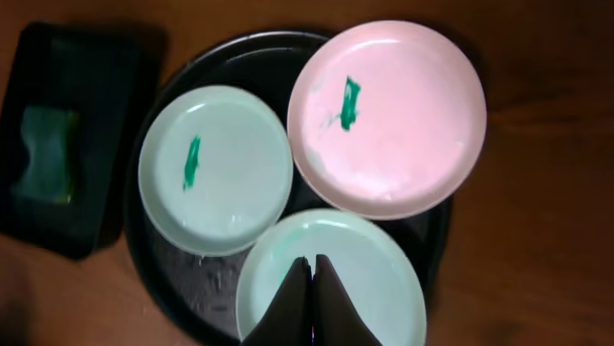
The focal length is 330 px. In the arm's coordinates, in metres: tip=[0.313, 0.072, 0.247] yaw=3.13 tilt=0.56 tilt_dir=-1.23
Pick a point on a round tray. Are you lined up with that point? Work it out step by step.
Round tray: at (254, 63)
Spot straight below the gripper: (357, 221)
Offset right in the picture ≈ -0.113 m
Offset up in the picture ≈ 0.173 m
Picture right, in the arm's axes = (cos(yaw), sin(yaw)) = (cos(3.13), sin(3.13)) = (-1.000, 0.012)
Picture up, in the arm's axes = (-sin(yaw), cos(yaw)) = (-0.012, -1.000)
Move = offset right · picture right + offset up · picture up = -0.113 · (-1.000, 0.012) + 0.173 · (-0.012, -1.000) = (0.111, -0.174) m
Target = tip + move = (0.313, 0.072) + (0.111, -0.174) = (0.424, -0.102) m
Length of the move = √(0.111² + (-0.174)²) = 0.206 m
Lined up (within 0.02 m)? 0.206 ≥ 0.02, so no
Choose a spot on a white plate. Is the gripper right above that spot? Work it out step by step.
White plate: at (214, 204)
Spot straight below the gripper: (357, 221)
Offset right in the picture ≈ -0.160 m
Offset up in the picture ≈ 0.014 m
Picture right, in the arm's axes = (cos(yaw), sin(yaw)) = (cos(3.13), sin(3.13)) = (-1.000, 0.012)
Picture up, in the arm's axes = (-sin(yaw), cos(yaw)) = (-0.012, -1.000)
Move = offset right · picture right + offset up · picture up = -0.160 · (-1.000, 0.012) + 0.014 · (-0.012, -1.000) = (0.160, -0.016) m
Target = tip + move = (0.313, 0.072) + (0.160, -0.016) = (0.473, 0.056) m
Length of the move = √(0.160² + (-0.016)²) = 0.161 m
Lined up (within 0.02 m)? 0.161 ≥ 0.02, so no
